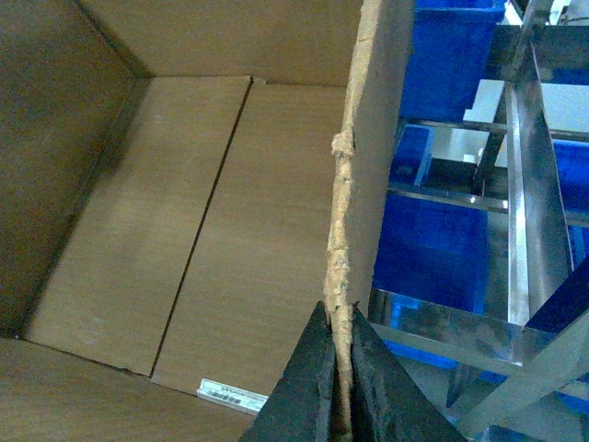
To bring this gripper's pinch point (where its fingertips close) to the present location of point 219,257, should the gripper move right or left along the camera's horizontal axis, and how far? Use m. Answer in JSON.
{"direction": "left", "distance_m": 0.078}

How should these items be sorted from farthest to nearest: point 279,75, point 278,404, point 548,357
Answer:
point 279,75
point 548,357
point 278,404

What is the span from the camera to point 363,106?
0.107 meters

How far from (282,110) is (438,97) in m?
0.383

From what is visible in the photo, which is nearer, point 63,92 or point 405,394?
point 405,394

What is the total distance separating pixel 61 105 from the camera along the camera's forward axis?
1.143 ft

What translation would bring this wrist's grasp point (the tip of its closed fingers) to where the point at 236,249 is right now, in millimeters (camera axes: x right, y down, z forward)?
(-63, -4, 219)

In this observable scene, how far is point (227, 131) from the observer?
1.223 ft

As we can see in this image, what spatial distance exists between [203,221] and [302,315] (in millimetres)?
127

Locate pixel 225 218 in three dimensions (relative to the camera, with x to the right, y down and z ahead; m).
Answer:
(-0.067, -0.008, 0.335)

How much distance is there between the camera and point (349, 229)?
9.7cm

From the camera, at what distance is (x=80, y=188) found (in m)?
0.375

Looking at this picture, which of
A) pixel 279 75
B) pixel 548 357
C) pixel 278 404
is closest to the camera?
pixel 278 404

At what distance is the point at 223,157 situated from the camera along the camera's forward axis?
0.362 meters

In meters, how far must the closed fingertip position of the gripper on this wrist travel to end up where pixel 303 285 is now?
0.196

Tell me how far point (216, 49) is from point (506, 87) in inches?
29.56

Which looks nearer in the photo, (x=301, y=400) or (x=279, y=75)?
(x=301, y=400)

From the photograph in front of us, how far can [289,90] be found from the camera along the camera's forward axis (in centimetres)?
37.8

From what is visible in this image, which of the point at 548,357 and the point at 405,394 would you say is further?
the point at 548,357

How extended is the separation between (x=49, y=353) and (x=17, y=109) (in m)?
0.206

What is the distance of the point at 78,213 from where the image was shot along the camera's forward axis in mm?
369

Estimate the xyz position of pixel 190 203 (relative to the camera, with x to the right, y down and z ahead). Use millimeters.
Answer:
(-103, -22, 349)

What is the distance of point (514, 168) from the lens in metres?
0.620

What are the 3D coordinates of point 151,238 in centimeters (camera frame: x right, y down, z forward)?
(-13.7, 1.1, 34.1)

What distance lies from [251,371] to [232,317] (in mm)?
45

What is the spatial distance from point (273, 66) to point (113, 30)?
0.165 meters

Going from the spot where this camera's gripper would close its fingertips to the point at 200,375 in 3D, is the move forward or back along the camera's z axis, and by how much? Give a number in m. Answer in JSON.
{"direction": "forward", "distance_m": 0.180}
